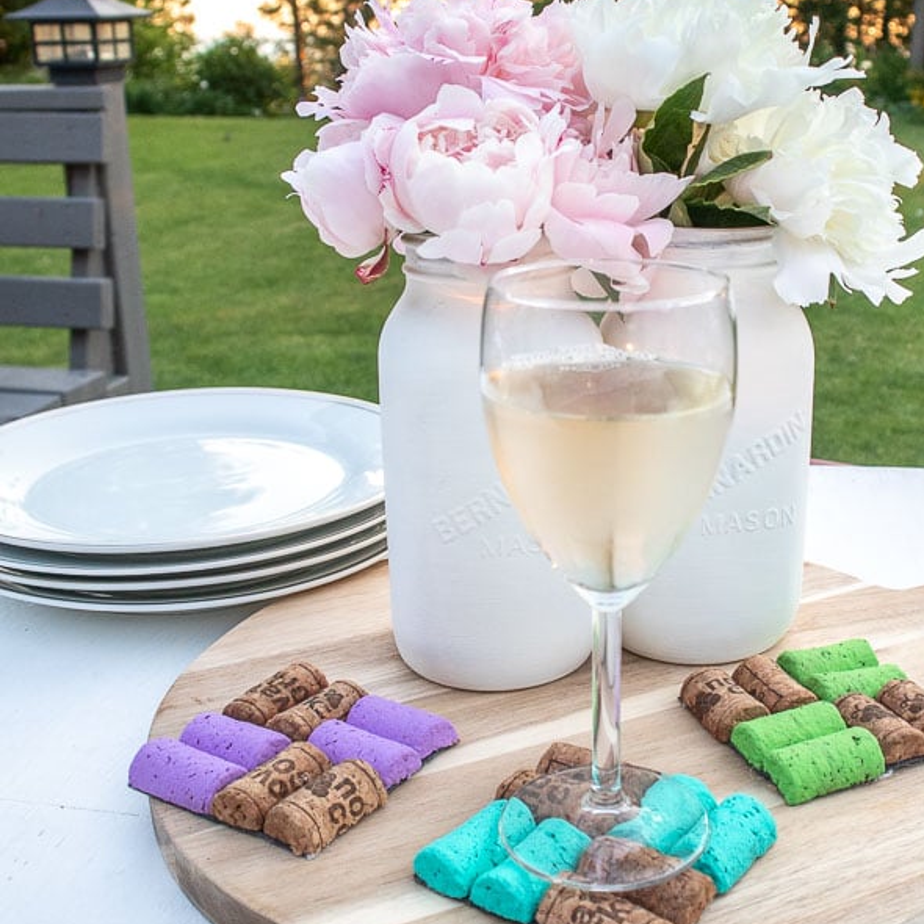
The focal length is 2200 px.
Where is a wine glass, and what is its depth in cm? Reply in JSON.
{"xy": [609, 495], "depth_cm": 65.1}
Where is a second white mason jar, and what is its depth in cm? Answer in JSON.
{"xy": [459, 505], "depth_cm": 79.1}
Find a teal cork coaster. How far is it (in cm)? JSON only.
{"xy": [600, 905], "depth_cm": 65.5}
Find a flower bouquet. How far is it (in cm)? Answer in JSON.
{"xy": [603, 199], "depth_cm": 73.2}
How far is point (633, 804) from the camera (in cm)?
70.2
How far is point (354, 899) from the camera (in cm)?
67.4
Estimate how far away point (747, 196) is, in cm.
77.1
